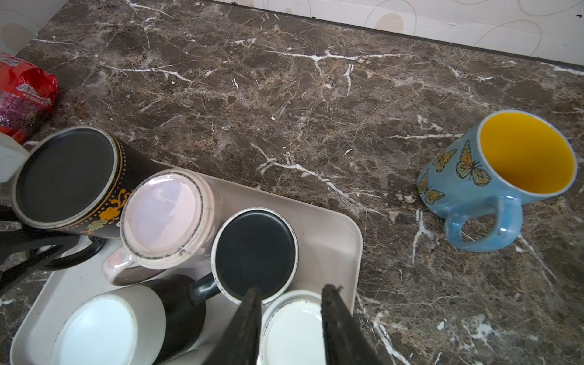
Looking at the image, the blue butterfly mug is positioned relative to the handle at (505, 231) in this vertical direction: up.
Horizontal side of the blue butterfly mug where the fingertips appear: left
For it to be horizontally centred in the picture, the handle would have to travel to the left.
